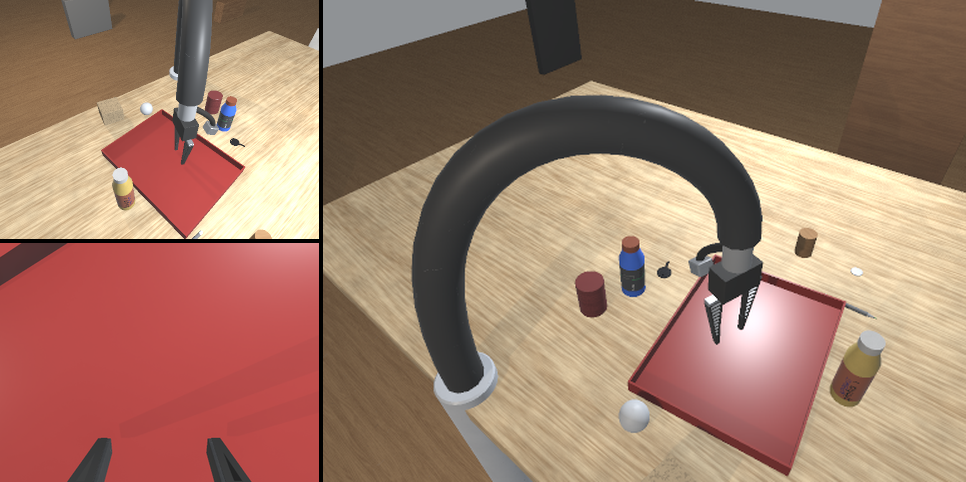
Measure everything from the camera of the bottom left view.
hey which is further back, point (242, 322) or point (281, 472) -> Point (281, 472).
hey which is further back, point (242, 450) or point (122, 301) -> Point (242, 450).
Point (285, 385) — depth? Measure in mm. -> 98 mm.
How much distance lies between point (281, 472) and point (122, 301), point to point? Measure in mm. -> 120 mm.
